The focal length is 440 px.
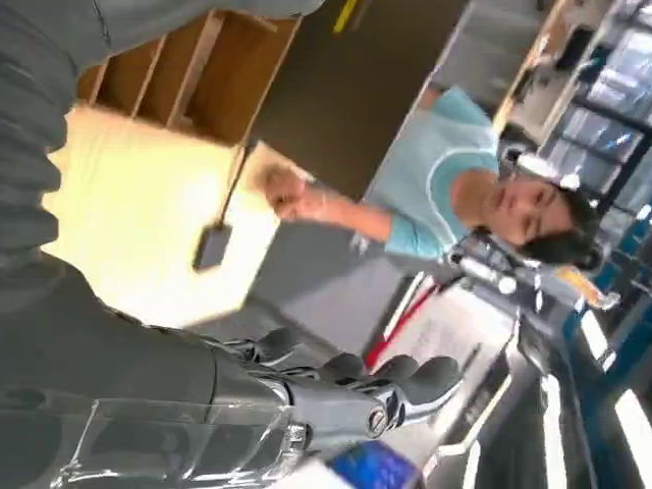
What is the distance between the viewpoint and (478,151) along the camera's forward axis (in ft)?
3.104

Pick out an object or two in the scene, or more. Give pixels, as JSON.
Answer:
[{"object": "black box", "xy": [211, 248]}, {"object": "tray", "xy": [186, 71]}]

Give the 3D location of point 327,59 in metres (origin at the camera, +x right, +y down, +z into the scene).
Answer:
(0.002, -0.184, 0.440)

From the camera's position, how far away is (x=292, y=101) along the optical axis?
46.9 centimetres

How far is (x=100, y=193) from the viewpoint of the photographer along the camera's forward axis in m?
0.452

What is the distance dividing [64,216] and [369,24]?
0.338 meters

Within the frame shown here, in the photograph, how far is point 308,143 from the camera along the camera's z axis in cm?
45.5

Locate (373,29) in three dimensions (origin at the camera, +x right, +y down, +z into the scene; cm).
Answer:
(4.4, -20.0, 40.6)

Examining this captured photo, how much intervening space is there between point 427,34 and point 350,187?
148 mm

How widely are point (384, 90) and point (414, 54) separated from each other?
39mm

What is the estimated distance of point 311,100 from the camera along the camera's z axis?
0.453m

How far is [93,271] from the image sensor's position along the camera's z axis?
50.2 centimetres

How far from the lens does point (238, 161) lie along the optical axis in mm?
642

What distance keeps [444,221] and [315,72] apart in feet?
1.988

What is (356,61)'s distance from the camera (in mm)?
418
